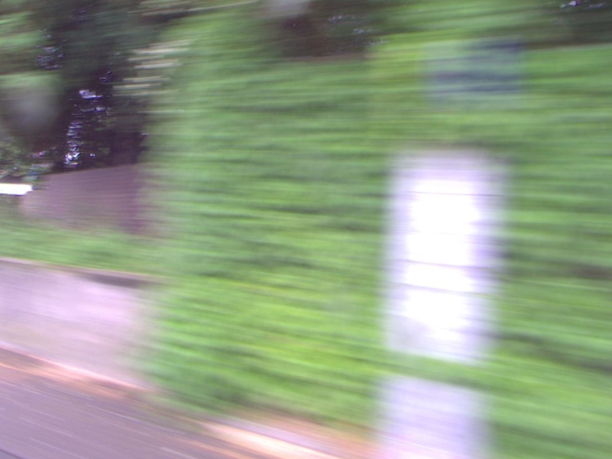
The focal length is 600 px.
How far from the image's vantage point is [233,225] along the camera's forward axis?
15.1 feet

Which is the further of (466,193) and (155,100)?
(155,100)

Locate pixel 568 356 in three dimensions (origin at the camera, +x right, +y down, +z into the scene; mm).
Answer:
(1544, 739, 3902)

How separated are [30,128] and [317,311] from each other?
37.8ft

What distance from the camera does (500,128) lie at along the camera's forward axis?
399cm

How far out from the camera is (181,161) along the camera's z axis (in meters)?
4.71

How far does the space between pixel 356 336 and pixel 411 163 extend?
119 cm

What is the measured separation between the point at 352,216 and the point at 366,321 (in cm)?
76

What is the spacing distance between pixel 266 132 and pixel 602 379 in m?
2.72

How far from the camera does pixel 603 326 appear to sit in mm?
3825

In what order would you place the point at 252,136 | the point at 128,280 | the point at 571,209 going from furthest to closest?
the point at 128,280, the point at 252,136, the point at 571,209

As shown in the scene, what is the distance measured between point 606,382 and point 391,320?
4.20 ft

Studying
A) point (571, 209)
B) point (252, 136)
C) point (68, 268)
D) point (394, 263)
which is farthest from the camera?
point (68, 268)

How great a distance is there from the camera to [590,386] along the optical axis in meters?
3.84

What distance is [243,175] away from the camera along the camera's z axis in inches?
183

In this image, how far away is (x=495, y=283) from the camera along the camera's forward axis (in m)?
4.26

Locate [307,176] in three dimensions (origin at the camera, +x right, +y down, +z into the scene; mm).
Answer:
(-6, -382, 4617)

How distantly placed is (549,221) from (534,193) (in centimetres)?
19

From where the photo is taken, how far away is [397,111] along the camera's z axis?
440 centimetres

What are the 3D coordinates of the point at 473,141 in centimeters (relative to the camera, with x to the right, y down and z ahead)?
(100, -51, 392)

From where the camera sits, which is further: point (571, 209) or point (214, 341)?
point (214, 341)

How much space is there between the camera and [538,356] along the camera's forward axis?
13.1 ft

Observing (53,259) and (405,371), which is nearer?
(405,371)
